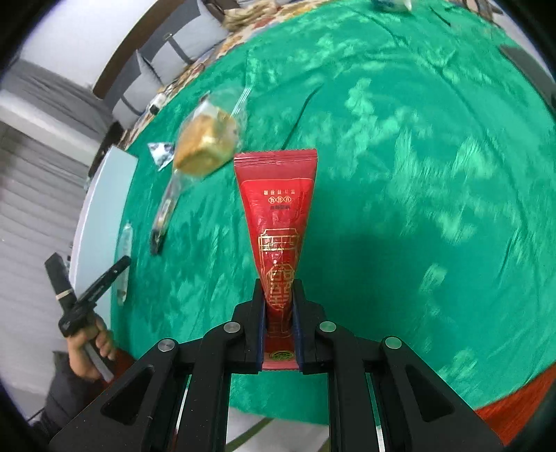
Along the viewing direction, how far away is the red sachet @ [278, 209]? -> 8.9cm
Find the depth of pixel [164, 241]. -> 27.0cm
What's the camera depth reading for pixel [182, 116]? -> 39.8cm
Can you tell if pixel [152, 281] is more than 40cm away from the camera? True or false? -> false
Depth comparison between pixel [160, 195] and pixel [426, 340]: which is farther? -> pixel [160, 195]
